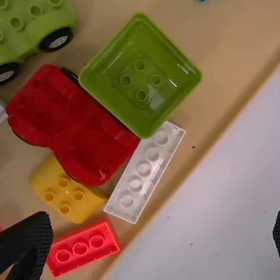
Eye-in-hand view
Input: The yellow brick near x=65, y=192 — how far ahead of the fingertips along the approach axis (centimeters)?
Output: Around 8.2 centimeters
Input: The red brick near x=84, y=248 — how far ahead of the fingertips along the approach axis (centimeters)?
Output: Around 7.7 centimeters
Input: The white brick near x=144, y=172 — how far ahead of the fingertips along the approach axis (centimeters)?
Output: Around 10.2 centimeters
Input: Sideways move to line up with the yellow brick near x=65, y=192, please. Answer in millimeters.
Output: 81 millimeters to the left
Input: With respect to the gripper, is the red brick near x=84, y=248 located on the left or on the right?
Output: Left
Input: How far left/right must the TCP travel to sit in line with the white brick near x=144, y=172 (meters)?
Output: 0.017 meters to the left
